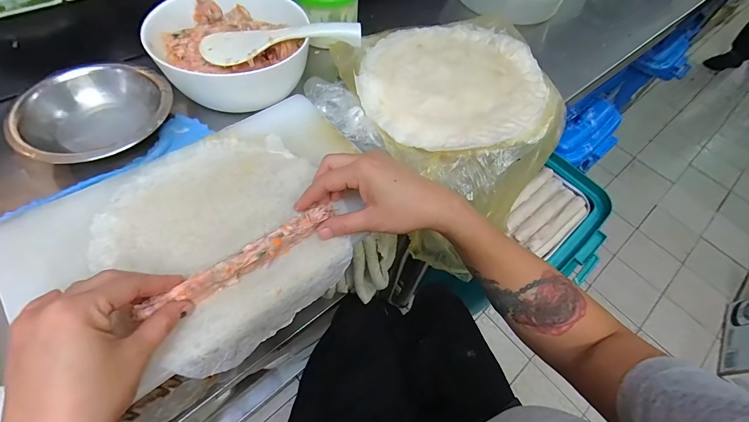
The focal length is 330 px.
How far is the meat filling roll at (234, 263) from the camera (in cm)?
29.7
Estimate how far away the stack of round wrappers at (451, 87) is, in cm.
45.2
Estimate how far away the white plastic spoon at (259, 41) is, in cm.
40.1
